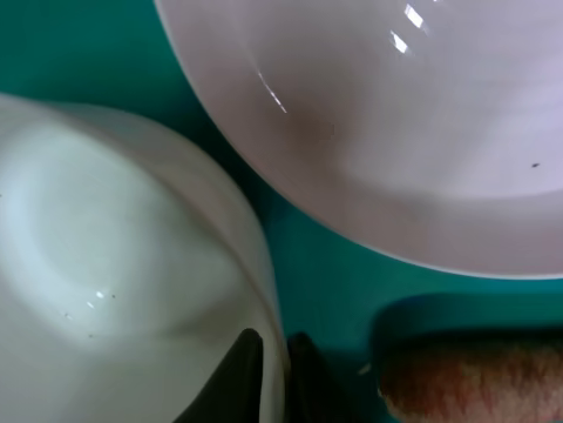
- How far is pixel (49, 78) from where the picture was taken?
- 122mm
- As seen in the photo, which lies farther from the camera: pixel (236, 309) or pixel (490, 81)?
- pixel (236, 309)
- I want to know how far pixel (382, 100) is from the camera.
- 106mm
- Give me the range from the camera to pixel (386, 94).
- 105mm
